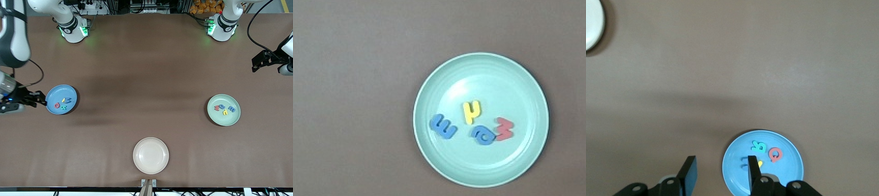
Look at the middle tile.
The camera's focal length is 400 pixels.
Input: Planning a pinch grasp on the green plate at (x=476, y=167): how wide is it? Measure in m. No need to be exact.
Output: Somewhere near 0.20 metres.
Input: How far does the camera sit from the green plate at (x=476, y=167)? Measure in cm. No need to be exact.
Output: That's 62 centimetres.
